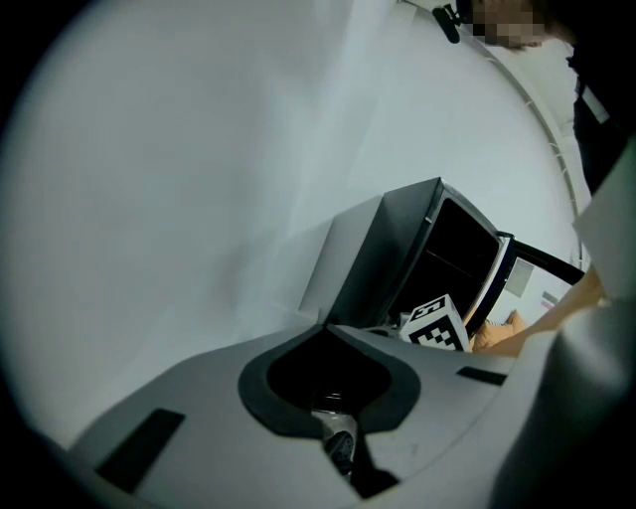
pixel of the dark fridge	(377, 257)
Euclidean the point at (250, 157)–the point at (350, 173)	0.463 m
